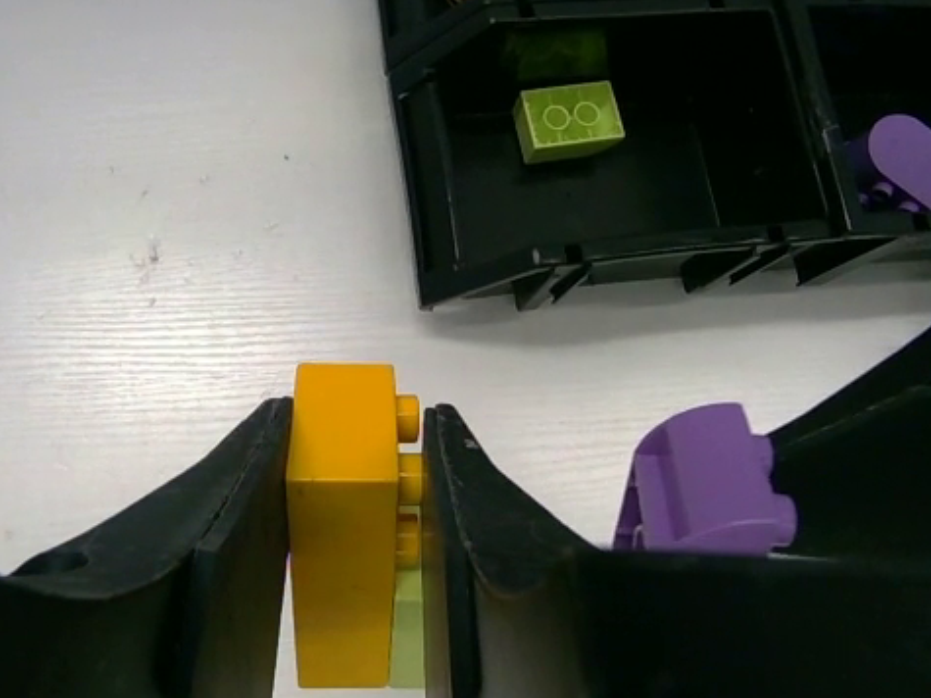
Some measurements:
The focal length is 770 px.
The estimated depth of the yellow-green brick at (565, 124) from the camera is 0.380 m.
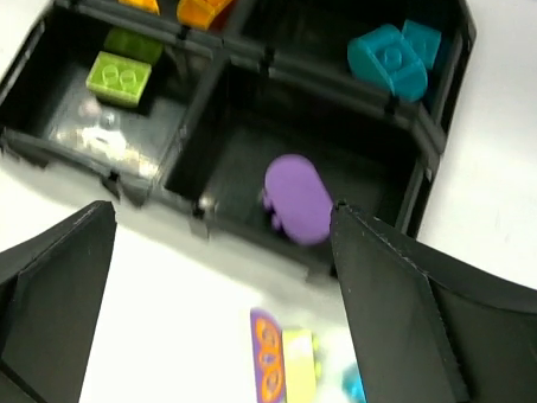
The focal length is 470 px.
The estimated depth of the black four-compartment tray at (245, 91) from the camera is 0.355 m.
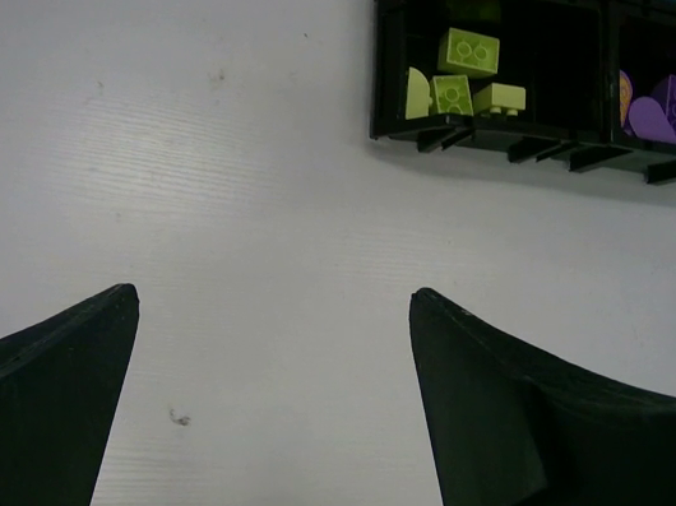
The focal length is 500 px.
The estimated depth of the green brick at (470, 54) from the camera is 0.428 m.
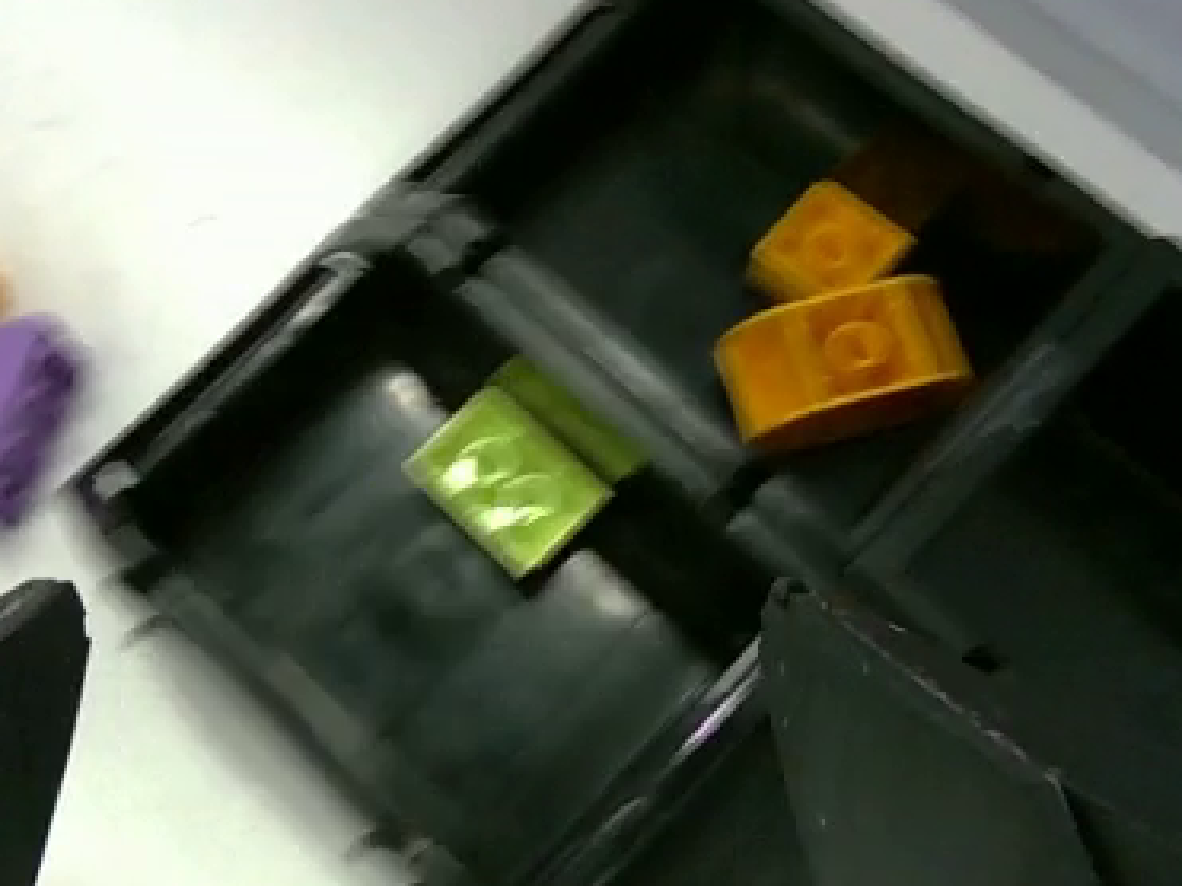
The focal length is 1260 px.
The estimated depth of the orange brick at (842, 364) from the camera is 0.345 m.
